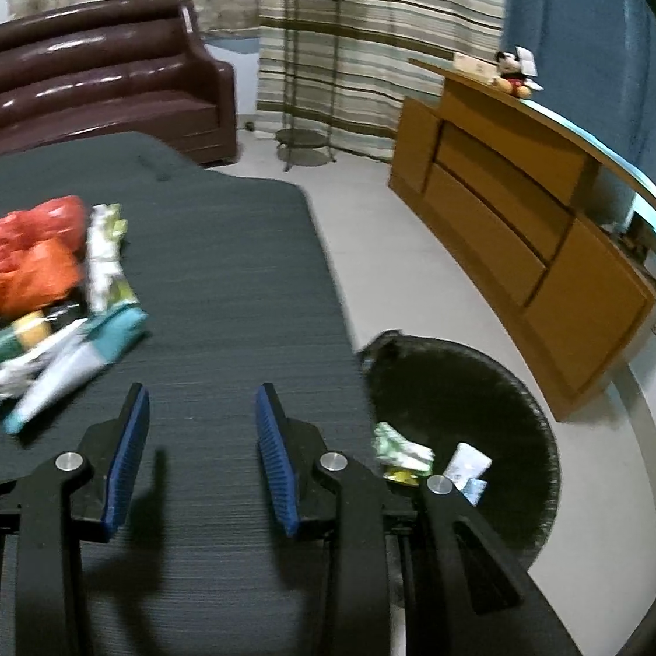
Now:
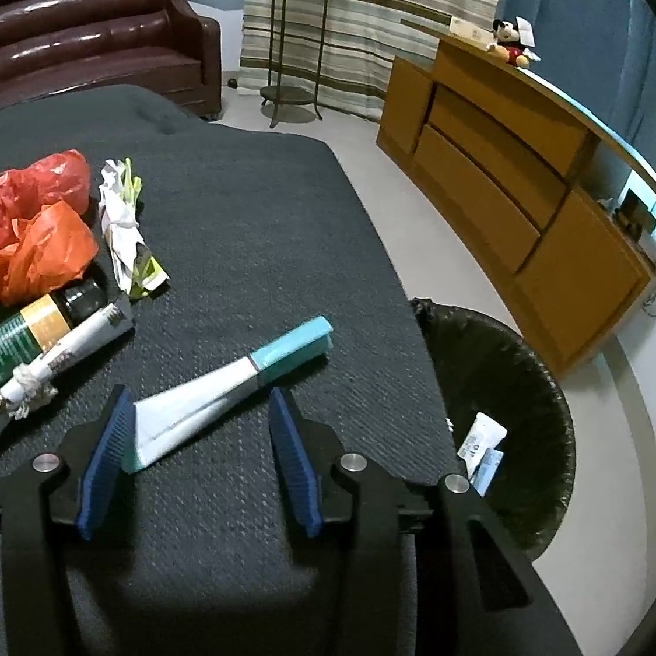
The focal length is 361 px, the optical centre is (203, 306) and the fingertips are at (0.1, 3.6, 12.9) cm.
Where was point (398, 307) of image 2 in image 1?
[337, 334]
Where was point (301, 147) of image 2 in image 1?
[275, 192]
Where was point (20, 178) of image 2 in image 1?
[23, 218]
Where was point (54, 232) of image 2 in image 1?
[46, 262]
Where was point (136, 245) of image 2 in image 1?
[110, 276]
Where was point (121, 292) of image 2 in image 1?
[96, 312]
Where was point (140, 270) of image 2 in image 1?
[113, 296]
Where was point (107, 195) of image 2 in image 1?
[93, 234]
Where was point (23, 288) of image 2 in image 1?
[17, 304]
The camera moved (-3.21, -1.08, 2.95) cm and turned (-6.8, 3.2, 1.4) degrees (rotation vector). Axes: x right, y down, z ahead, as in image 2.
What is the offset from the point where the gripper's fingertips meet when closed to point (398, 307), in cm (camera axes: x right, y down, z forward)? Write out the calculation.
Same point in image 1: (337, 334)
Lens distortion: too large to triangulate
Depth by eye ≈ 15.1 cm
Right of the camera ≈ 9.1 cm
Down from the camera ≈ 0.0 cm
Offset = (right, down, depth) - fingertips = (9.1, 0.0, 15.1) - (0.1, 3.6, 12.9) = (9.0, -3.6, 2.2) cm
Between the fingers? no
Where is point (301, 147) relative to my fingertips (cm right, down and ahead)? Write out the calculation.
Same point in image 1: (275, 192)
Lens distortion: too large to triangulate
Depth by eye ≈ 25.1 cm
Right of the camera ≈ 7.5 cm
Down from the camera ≈ -12.3 cm
Offset = (right, down, depth) - fingertips = (7.5, -12.3, 25.1) - (0.1, 3.6, 12.9) = (7.4, -15.9, 12.2) cm
Between the fingers? no
